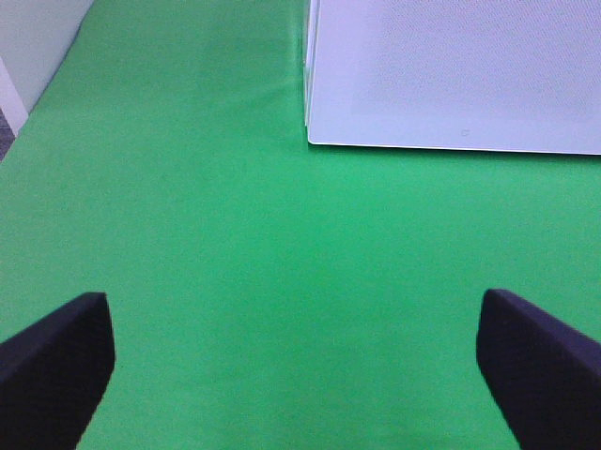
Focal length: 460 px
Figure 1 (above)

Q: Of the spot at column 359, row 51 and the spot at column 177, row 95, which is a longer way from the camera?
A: The spot at column 177, row 95.
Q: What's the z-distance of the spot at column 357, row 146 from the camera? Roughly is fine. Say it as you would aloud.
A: Fifty-five centimetres.
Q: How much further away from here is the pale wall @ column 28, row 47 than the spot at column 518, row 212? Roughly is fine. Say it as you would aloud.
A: Nine centimetres.
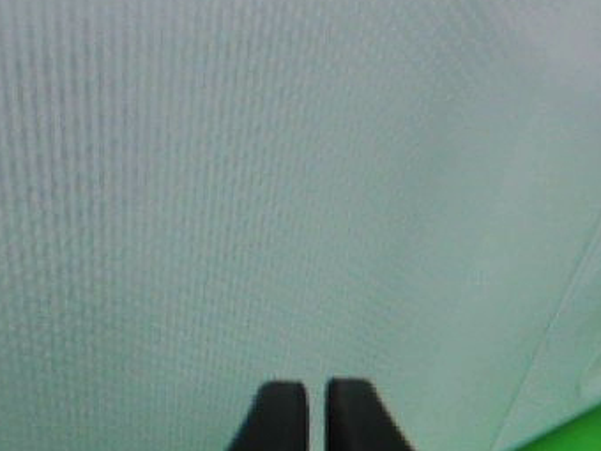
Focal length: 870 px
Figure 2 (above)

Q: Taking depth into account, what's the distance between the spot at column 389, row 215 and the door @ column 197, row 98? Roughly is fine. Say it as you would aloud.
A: Five centimetres.
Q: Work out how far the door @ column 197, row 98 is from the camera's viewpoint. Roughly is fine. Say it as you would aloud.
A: Thirteen centimetres.
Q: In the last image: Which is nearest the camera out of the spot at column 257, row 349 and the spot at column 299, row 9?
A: The spot at column 299, row 9.
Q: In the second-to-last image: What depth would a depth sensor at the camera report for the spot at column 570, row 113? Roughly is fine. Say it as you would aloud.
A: Fifty centimetres.
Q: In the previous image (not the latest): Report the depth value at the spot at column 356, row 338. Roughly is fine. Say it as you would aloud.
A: Thirty-nine centimetres.
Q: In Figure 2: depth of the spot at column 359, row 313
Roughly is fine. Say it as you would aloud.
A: Eighteen centimetres.
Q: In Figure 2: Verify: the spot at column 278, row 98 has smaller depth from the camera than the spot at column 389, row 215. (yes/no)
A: Yes.
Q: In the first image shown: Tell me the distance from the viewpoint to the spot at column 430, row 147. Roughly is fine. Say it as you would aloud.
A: Fifty-three centimetres.
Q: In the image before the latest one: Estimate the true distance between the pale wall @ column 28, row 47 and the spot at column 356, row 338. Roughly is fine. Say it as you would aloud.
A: Fifty-two centimetres.
